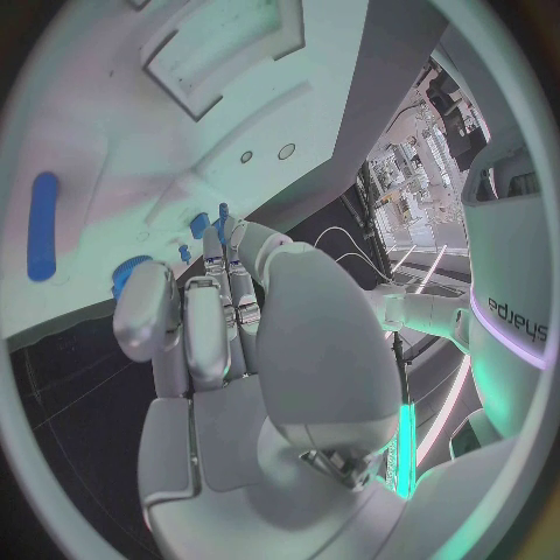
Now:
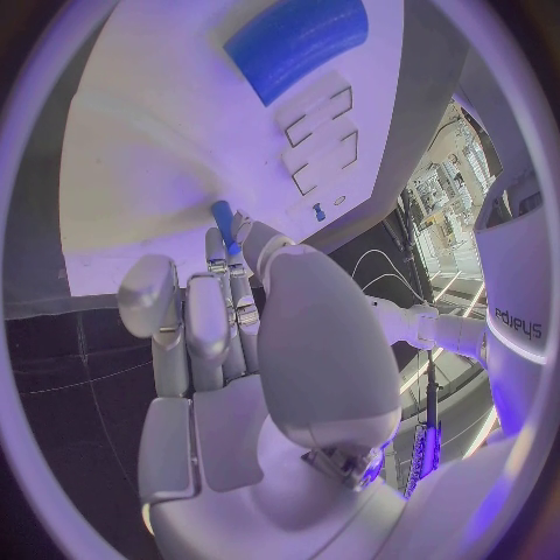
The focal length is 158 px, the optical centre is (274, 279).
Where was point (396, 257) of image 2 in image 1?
[356, 234]
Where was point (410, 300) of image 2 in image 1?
[372, 278]
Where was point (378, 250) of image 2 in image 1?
[338, 227]
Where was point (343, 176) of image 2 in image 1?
[289, 111]
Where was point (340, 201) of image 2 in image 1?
[287, 157]
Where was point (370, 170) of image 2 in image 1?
[331, 113]
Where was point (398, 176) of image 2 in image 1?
[365, 136]
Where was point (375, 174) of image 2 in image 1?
[337, 122]
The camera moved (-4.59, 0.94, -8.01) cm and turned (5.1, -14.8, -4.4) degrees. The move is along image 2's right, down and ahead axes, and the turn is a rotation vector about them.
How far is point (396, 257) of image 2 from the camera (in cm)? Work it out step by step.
Same point in image 1: (356, 234)
Lens distortion: too large to triangulate
Depth ~ 64.9 cm
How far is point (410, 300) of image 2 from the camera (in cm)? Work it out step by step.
Same point in image 1: (372, 278)
Lens distortion: too large to triangulate
Depth ~ 61.6 cm
